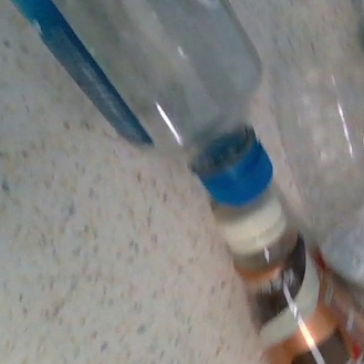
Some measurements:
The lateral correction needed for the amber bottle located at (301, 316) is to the right.
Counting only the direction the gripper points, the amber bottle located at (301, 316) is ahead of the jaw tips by 7.5cm.
